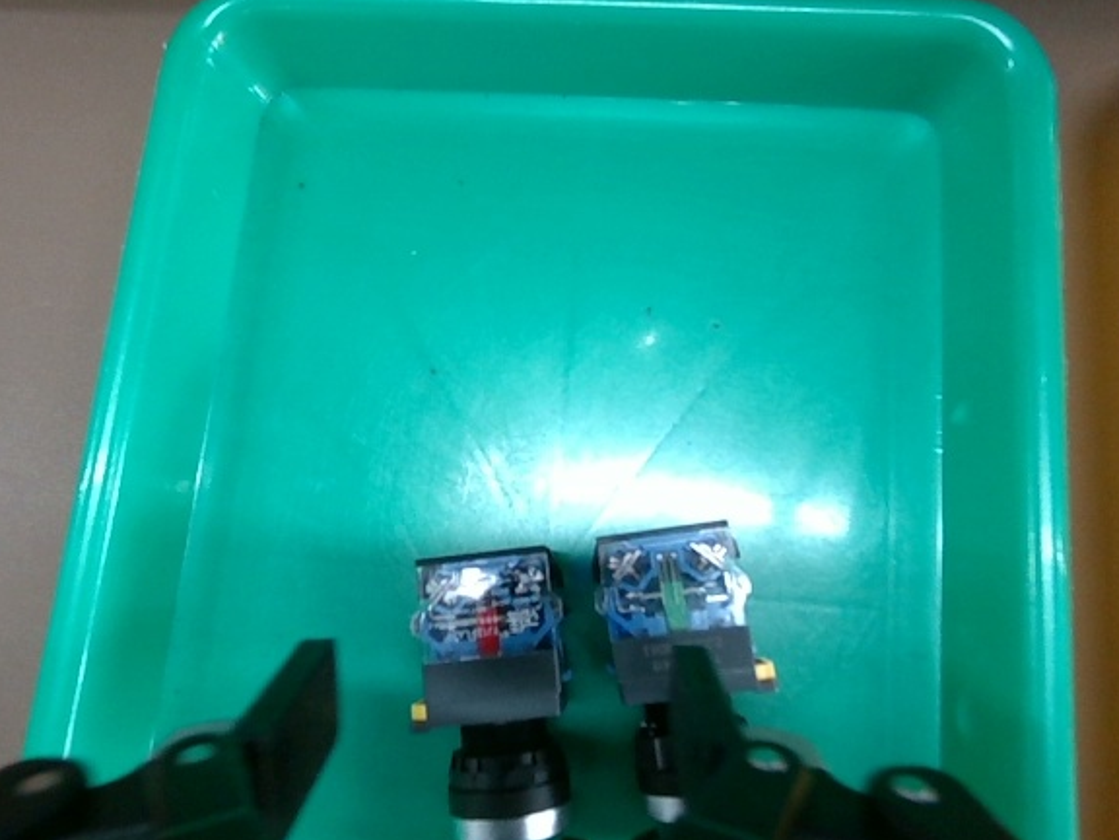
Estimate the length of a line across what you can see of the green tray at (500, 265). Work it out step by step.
Real span ≈ 24.8 cm
Opposite edges: (92, 424), (1063, 424)
Span in pixels = 1063 - 92 = 971 px
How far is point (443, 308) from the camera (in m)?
0.223
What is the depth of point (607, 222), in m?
0.225
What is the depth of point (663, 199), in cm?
22.6
